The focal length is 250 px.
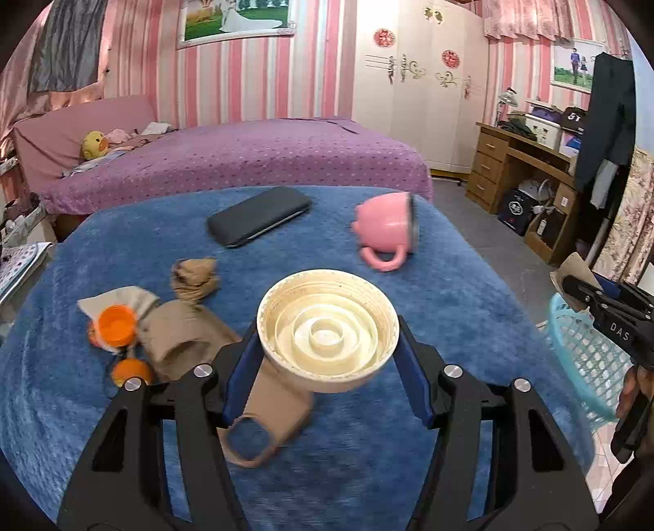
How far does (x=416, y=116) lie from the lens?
2098 mm

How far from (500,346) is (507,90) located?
2.410 metres

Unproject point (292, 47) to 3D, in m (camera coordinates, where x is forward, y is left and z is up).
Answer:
(1.986, 0.366, 2.298)

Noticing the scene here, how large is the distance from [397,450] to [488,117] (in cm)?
321.6

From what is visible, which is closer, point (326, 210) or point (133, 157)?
point (326, 210)

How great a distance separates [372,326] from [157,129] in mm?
2957

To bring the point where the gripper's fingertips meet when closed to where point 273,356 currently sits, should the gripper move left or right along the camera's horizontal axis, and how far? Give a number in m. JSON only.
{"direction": "left", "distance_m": 0.019}

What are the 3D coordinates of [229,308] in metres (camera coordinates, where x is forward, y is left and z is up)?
(0.228, 0.093, -0.046)

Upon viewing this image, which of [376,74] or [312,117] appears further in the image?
[312,117]

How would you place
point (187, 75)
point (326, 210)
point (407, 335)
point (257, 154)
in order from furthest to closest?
point (187, 75) → point (257, 154) → point (326, 210) → point (407, 335)

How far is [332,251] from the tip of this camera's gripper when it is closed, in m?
0.186

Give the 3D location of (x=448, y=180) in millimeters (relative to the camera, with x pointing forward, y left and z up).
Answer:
(2457, -1338, 874)

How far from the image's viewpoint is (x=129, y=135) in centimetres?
156.4

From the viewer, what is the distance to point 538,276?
3.677 ft

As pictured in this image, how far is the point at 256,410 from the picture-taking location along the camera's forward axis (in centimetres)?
14.9

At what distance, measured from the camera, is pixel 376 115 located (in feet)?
6.757

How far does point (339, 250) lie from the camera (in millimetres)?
314

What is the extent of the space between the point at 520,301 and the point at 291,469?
50.57 inches

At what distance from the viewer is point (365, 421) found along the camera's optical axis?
148 millimetres

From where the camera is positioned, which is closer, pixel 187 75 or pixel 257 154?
pixel 257 154

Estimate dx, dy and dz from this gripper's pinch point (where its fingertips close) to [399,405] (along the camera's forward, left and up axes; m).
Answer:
(0.027, -0.054, -0.072)

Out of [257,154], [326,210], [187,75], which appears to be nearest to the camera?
[326,210]

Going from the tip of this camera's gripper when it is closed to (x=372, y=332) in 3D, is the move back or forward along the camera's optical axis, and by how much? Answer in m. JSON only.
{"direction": "back", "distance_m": 0.022}

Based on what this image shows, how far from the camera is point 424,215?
394 mm

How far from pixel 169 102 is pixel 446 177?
3.285m

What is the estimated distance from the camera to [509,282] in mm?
1068

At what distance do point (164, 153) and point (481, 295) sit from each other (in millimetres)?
1387
